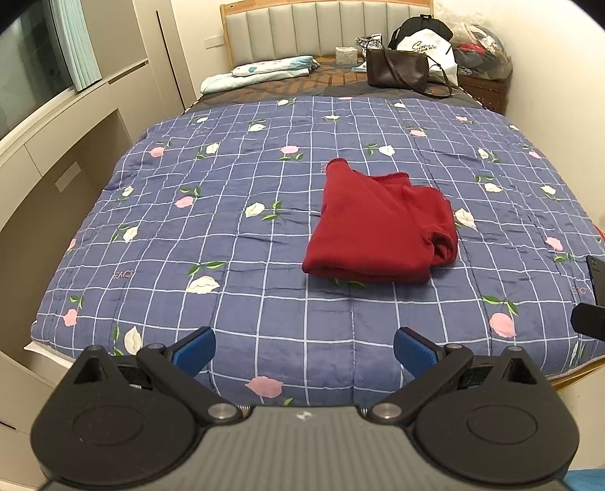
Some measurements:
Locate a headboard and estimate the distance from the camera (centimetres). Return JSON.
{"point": [324, 27], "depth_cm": 139.0}

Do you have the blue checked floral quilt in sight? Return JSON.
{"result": true}

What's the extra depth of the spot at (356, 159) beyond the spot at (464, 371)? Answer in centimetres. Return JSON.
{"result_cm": 57.9}

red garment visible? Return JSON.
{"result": true}

